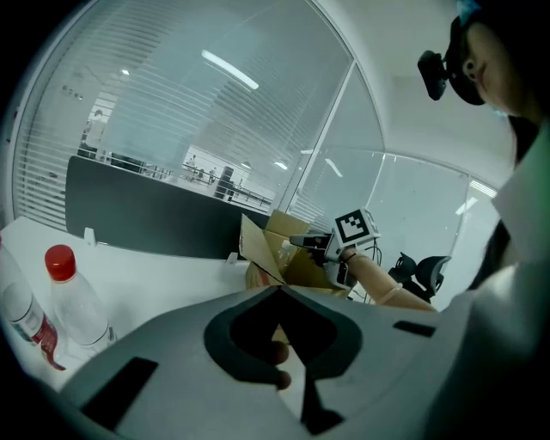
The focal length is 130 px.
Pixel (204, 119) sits 34.6 cm from the camera.
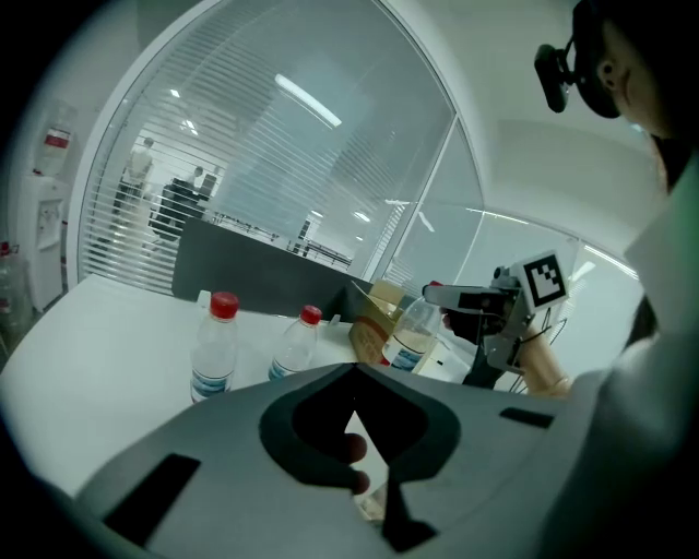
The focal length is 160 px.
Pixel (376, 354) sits 50.3 cm from the camera.
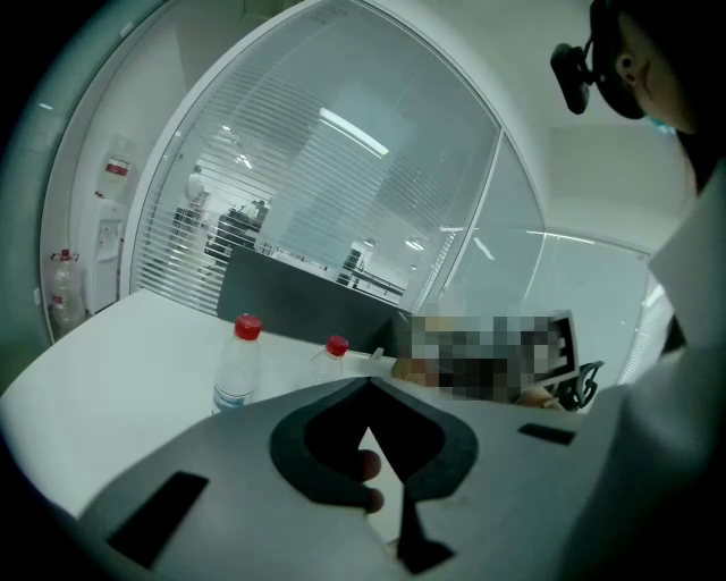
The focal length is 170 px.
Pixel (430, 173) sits 64.9 cm from the camera.
